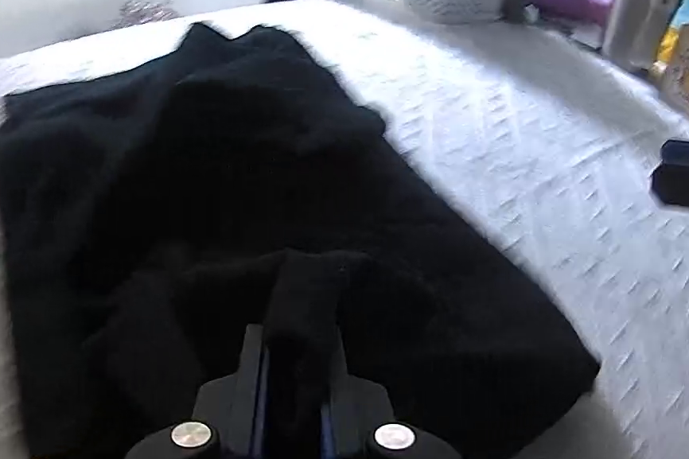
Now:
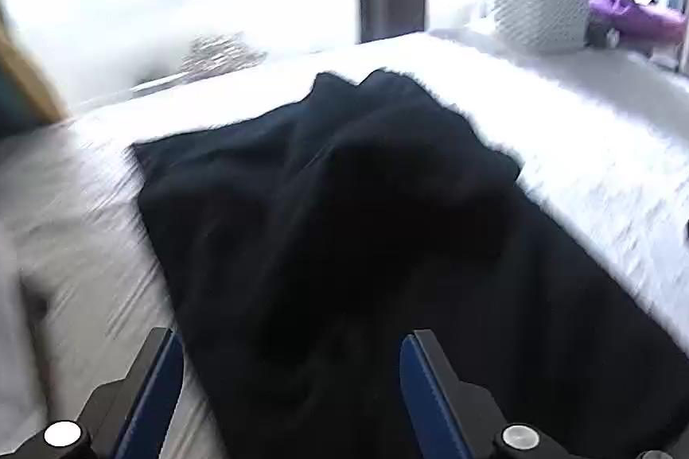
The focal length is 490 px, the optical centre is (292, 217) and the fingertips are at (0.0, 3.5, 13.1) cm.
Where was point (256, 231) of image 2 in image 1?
[93, 181]
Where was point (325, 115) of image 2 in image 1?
[182, 64]
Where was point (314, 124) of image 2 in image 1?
[171, 73]
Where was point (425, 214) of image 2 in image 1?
[264, 167]
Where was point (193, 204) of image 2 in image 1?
[34, 154]
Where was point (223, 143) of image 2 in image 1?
[87, 94]
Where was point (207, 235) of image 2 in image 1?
[42, 185]
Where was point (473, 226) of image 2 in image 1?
[321, 181]
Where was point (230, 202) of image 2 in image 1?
[69, 152]
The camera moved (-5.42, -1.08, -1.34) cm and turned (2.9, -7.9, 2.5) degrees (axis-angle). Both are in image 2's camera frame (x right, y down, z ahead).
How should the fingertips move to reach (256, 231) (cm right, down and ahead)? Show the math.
Same point in image 1: (93, 181)
Lens distortion: too large to triangulate
Estimated depth ~ 28.3 cm
Right of the camera = (x - centre x) * depth / focal length = (256 - 292) * 28.3 / 490 = -2.1 cm
Down from the camera = (y - centre y) * depth / focal length = (231 - 217) * 28.3 / 490 = 0.8 cm
Offset = (right, down, depth) - fingertips = (-2.1, 0.8, 28.3) - (0.0, 3.5, 13.1) = (-2.1, -2.7, 15.2) cm
Would the fingertips close on that exact spot? no
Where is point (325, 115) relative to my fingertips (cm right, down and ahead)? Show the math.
Same point in image 1: (182, 64)
Lens distortion: small
With the camera's turn undone = (182, 64) rotated by (-2.9, 7.9, -2.5) degrees = (247, 97)
Parallax in x = 247 - 325 = -78 px
Pixels from centre = 247 - 292 = -45 px
Depth = (focal length * move right - pixels from centre * move ahead) / parallax = (490 * (-5.42) - (-45) * (-1.34)) / (-78) = (-2655.8 - 60.3) / (-78) = -2716.1 / (-78) = 34.8 cm
Right of the camera = (x - centre x) * depth / focal length = (325 - 292) * 34.8 / 490 = 2.3 cm
Down from the camera = (y - centre y) * depth / focal length = (115 - 217) * 34.8 / 490 = -7.2 cm
Offset = (right, down, depth) - fingertips = (2.3, -7.2, 34.8) - (0.0, 3.5, 13.1) = (2.3, -10.7, 21.7) cm
Would the fingertips close on that exact spot? no
